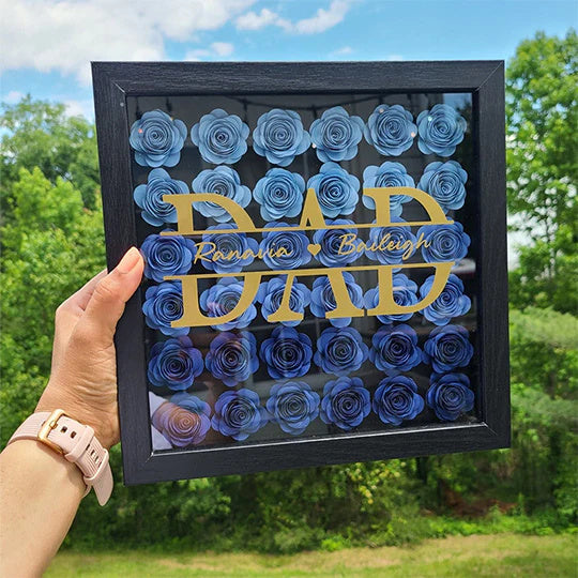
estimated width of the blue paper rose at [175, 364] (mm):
36
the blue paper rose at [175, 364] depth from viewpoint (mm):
594
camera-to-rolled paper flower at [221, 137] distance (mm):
591
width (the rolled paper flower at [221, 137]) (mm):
36
